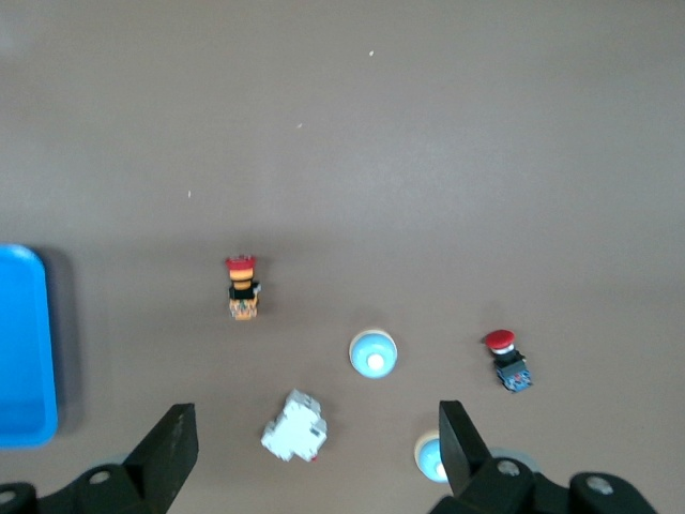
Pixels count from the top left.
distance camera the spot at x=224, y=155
roughly 53.0cm

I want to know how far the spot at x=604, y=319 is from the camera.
roughly 56.9cm

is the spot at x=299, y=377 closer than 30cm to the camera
no

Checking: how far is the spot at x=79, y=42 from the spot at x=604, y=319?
roughly 77.6cm

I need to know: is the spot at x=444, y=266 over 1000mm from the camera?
no

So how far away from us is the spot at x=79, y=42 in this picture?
roughly 50.8cm

